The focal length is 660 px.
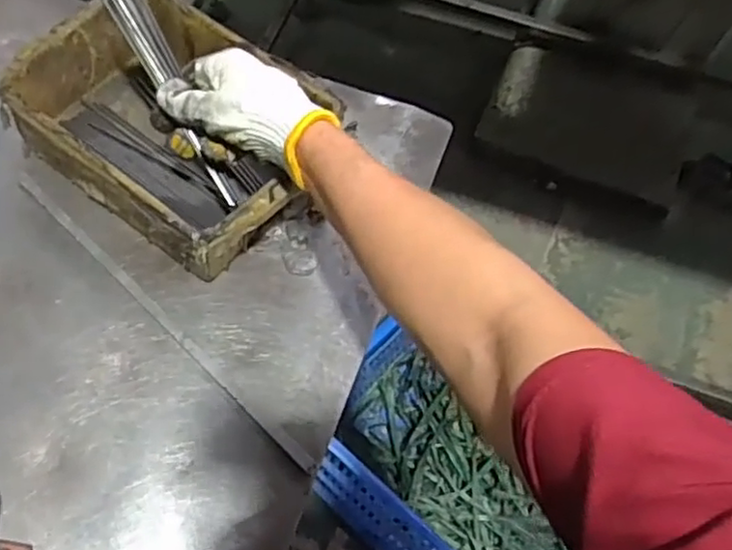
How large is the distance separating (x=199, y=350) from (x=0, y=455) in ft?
0.547

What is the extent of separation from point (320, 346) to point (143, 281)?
0.154 metres

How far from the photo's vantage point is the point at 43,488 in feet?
1.434

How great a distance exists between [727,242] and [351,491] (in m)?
1.016

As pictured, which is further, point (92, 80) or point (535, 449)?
point (92, 80)

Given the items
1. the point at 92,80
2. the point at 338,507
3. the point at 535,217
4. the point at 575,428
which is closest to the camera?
the point at 575,428

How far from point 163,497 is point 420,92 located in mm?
1286

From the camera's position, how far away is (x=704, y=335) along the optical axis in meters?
1.385

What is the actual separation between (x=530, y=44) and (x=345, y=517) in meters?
1.095

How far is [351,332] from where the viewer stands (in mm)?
540

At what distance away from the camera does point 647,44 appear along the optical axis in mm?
1579

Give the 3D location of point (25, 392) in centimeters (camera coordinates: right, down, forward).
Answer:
(-25.9, 8.9, 46.1)

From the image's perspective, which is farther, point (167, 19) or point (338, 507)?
point (338, 507)

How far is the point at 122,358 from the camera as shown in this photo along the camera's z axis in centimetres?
49.0

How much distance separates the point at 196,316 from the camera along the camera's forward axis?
52.3cm

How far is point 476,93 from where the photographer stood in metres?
1.561

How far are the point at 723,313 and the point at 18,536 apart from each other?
1339mm

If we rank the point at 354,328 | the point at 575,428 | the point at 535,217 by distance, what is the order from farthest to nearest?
1. the point at 535,217
2. the point at 354,328
3. the point at 575,428

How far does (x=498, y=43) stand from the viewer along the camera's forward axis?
1665mm

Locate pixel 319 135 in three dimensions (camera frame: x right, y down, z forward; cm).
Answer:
(-3.3, -8.8, 43.8)

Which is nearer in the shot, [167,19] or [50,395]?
[50,395]

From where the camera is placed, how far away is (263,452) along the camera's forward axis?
478 mm

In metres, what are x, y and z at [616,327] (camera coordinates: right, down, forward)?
(0.472, 0.109, 1.365)
